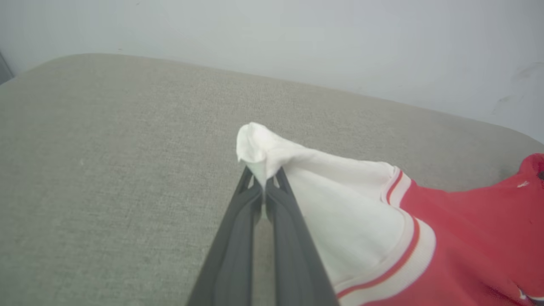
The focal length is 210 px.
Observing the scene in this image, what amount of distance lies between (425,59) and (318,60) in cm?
28.3

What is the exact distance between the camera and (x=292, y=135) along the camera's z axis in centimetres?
25.8

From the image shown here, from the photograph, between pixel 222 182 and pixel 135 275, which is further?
pixel 222 182

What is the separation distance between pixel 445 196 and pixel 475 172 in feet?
0.345

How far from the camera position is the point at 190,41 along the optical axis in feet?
1.675

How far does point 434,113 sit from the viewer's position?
0.409 m

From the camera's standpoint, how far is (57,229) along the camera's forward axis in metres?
0.140

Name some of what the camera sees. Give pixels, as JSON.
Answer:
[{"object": "white sleeve", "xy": [340, 204]}]

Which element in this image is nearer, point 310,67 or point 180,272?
point 180,272

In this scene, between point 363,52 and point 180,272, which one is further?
point 363,52

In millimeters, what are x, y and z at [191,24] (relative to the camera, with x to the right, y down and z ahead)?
(-183, -283, 485)

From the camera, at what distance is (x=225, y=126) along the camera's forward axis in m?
0.249

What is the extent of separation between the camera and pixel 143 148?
0.203 metres

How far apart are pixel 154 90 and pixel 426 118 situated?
45.6 centimetres

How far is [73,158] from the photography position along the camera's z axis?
182mm

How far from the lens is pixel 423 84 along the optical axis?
1.913ft

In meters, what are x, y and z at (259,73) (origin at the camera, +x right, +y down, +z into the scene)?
(-0.030, -0.194, 0.564)

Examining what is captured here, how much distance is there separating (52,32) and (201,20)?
38.7cm
